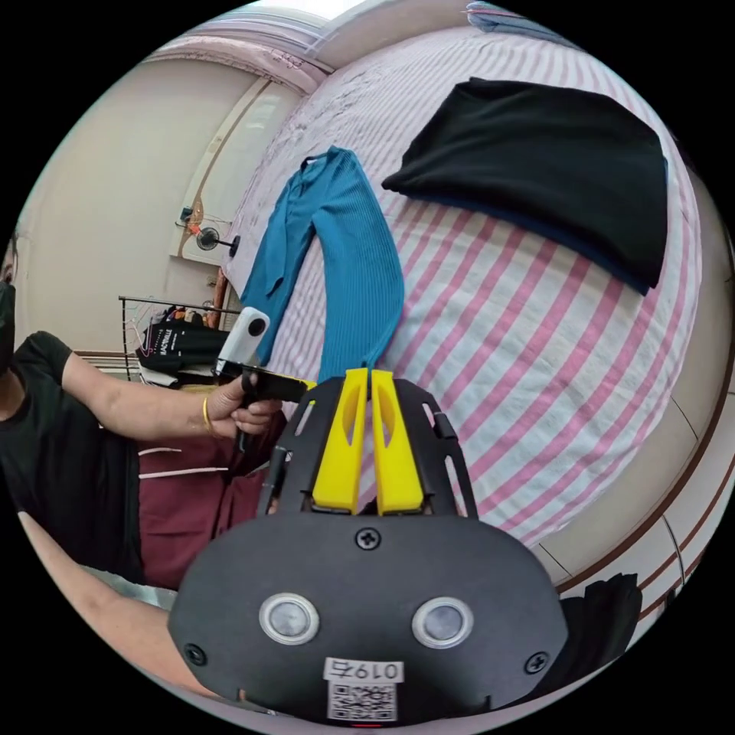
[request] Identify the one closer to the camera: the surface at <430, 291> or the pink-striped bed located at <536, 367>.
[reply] It's the pink-striped bed located at <536, 367>.
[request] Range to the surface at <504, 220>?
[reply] Around 21.9 cm.
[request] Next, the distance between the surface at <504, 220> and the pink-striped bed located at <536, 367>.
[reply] Roughly 20.5 cm in a straight line.
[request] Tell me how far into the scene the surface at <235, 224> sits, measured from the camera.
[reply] Close to 163.1 cm.
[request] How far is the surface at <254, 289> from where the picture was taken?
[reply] I'd say 95.5 cm.
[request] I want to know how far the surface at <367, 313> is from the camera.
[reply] Roughly 38.7 cm from the viewpoint.
